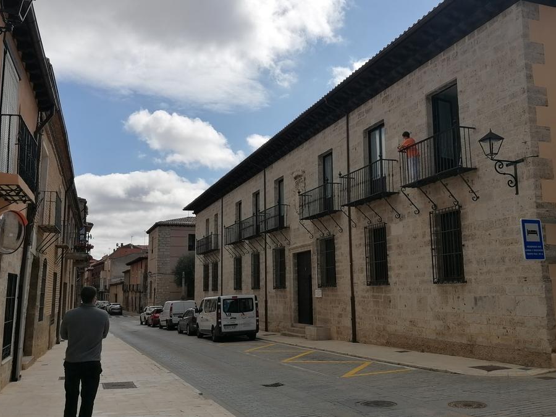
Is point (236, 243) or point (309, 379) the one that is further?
point (236, 243)

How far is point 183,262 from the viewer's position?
5041 centimetres

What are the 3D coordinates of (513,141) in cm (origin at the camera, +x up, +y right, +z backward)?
(138, 487, -1051)

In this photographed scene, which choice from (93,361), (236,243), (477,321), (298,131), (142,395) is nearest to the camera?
(93,361)

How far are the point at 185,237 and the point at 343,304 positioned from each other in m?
37.8

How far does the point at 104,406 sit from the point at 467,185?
28.2 feet

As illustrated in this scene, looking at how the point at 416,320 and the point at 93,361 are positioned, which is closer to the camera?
the point at 93,361

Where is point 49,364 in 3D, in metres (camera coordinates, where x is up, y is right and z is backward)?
(-3.85, -5.65, -13.11)

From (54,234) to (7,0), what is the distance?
7990 mm

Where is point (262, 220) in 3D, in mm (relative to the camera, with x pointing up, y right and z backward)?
(-571, -688, -24048)

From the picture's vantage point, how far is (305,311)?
67.4 feet

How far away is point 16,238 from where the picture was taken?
7.58 meters

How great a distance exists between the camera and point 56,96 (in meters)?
12.0

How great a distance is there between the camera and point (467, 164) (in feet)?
38.4

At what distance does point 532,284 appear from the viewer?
978 cm

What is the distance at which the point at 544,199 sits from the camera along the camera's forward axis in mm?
9941

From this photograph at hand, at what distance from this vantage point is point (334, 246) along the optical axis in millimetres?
17862

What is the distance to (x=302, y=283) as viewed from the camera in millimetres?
20836

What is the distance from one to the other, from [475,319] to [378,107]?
717 cm

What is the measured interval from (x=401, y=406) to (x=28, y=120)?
8715mm

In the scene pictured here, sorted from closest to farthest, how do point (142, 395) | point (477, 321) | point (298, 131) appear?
point (142, 395) < point (477, 321) < point (298, 131)

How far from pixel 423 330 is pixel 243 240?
14.4 metres

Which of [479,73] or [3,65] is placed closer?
[3,65]
